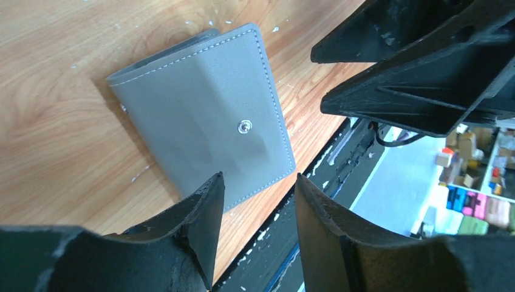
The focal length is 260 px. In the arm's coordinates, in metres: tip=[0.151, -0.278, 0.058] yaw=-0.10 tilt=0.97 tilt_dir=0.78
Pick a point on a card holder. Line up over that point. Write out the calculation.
Card holder: pixel (195, 92)
Going straight down, the gripper lands at: (236, 170)
Offset right in the picture ≈ -0.028 m
Offset up in the picture ≈ 0.047 m
Picture right, in the arm's axes = (cos(yaw), sin(yaw)) = (cos(-0.10), sin(-0.10)) = (0.995, -0.100)
Picture up, in the arm's axes = (-sin(yaw), cos(yaw)) = (0.100, 0.995)
Move = offset right × picture right + offset up × picture up = -0.028 × (0.995, -0.100) + 0.047 × (0.100, 0.995) = (-0.023, 0.050) m
Target = tip + move = (0.151, -0.278) + (-0.023, 0.050) = (0.128, -0.228) m
Distance to move = √((-0.023)² + 0.050²) = 0.055 m
Already lined up (within 0.02 m)? 0.055 ≥ 0.02, so no
